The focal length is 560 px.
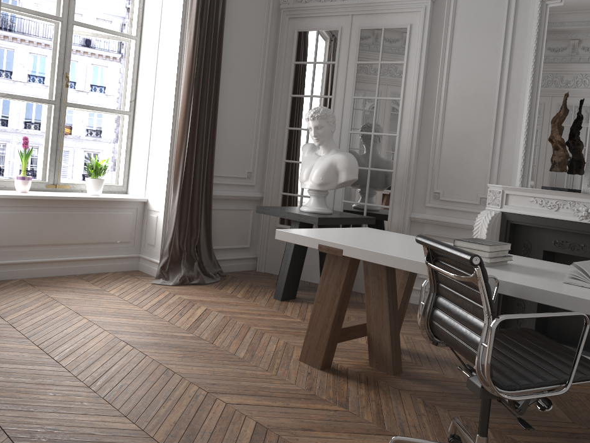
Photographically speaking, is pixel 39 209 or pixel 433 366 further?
pixel 39 209

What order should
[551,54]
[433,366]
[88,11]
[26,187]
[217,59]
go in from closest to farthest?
[433,366] → [551,54] → [26,187] → [217,59] → [88,11]

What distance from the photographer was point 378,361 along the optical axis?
334cm

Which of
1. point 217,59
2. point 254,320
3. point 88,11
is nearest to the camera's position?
point 254,320

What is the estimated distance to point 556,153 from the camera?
13.6ft

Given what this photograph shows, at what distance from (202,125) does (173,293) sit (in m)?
1.54

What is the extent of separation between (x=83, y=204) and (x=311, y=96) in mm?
2356

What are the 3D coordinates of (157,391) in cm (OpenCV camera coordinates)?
(-66, 81, 276)

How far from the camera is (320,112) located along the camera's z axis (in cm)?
465

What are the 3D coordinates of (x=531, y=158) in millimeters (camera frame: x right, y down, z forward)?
(1919, -510, 4486)

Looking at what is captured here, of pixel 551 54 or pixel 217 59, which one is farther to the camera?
pixel 217 59

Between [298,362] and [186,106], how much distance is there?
8.70 feet

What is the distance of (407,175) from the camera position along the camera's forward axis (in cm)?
501

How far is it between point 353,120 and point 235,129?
118 cm

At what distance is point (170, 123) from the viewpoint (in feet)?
16.5

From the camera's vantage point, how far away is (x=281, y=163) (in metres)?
5.69

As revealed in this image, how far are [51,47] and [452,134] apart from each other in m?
5.64

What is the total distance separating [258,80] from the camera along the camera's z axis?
221 inches

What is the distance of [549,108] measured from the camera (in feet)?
14.4

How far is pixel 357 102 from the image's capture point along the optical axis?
5.24 meters

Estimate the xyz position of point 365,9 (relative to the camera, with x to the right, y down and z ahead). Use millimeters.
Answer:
(671, -2003, 5129)

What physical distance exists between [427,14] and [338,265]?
9.39 ft

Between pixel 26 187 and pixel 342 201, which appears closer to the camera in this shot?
pixel 26 187
